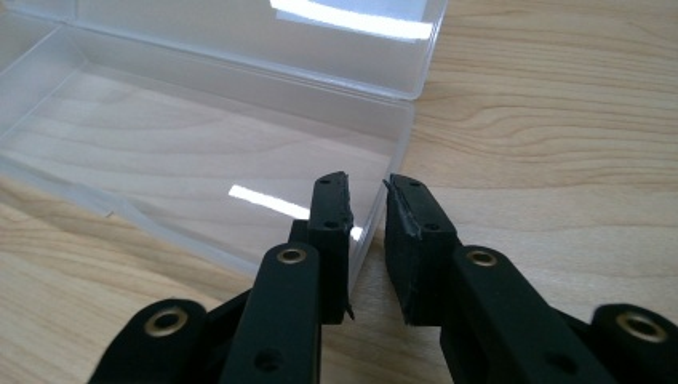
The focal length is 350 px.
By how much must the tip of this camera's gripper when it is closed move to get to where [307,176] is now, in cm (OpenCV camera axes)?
(-1.9, -1.2, 0.6)

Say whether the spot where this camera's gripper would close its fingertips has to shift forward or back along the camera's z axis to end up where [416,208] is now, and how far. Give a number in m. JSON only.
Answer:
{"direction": "back", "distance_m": 0.032}

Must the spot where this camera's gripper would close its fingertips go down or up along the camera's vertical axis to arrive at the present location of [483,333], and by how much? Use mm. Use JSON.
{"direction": "down", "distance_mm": 16}

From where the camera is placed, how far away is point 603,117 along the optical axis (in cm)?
13.6

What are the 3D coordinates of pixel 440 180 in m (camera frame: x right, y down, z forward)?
(0.037, -0.004, 0.126)

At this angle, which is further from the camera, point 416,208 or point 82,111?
point 82,111

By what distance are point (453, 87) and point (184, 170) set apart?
11.6 centimetres

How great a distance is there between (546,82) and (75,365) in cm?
19.8

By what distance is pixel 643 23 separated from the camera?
0.162 meters

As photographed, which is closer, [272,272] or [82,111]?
[272,272]

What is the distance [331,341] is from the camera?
0.101 m

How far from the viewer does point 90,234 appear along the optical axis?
0.125 m

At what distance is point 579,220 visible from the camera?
115 millimetres

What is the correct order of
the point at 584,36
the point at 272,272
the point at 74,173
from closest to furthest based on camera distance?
the point at 272,272
the point at 74,173
the point at 584,36

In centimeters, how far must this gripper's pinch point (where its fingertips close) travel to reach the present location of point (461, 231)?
3.3

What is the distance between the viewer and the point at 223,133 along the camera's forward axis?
13.7 cm

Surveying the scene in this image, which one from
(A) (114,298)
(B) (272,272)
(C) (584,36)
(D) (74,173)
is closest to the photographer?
(B) (272,272)

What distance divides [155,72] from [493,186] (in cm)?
15.9

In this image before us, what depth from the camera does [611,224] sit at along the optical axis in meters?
0.113

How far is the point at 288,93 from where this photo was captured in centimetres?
14.3

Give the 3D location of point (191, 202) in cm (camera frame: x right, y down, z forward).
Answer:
(-5.5, 0.4, 12.9)

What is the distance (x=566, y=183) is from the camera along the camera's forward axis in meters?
0.122

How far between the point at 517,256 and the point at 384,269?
4.5 cm

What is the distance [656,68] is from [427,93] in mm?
98

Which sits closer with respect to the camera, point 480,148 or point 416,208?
point 416,208

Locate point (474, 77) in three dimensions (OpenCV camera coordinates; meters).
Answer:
(0.059, -0.050, 0.151)
